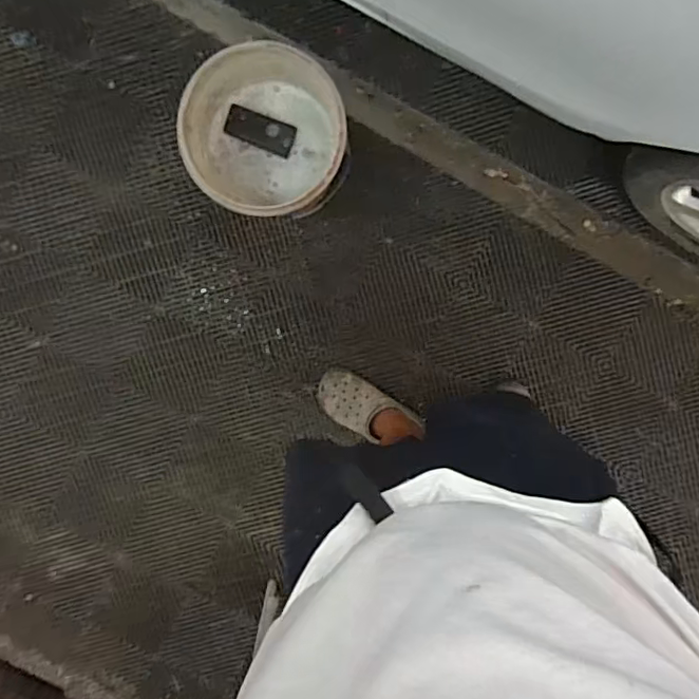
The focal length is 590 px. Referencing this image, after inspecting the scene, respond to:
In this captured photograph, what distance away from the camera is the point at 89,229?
139.8cm

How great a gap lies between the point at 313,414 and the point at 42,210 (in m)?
0.81

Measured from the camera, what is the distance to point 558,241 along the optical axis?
55.41 inches

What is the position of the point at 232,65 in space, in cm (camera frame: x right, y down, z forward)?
(-21.7, -52.7, 109.2)

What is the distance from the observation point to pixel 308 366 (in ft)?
4.78

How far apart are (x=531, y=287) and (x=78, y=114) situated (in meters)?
1.13

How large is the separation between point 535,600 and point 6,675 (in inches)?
71.71

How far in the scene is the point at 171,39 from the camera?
51.94 inches

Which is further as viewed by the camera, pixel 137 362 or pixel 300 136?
pixel 137 362

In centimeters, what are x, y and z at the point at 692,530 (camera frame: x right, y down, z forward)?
(87.2, 46.1, 149.5)

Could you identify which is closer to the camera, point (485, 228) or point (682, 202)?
point (682, 202)

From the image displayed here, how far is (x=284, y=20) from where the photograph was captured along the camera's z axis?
1.33 metres

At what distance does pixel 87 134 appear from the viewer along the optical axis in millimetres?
1364

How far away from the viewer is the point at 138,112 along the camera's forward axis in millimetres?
1347

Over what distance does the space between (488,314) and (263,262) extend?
558mm

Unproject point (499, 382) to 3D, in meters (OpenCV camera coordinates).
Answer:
(0.369, 0.082, 1.443)

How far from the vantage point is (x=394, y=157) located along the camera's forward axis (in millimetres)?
1344

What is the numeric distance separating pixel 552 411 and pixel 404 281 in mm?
487

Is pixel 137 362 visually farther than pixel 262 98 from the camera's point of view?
Yes

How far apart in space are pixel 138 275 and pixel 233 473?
539mm

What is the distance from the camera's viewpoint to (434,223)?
54.58 inches
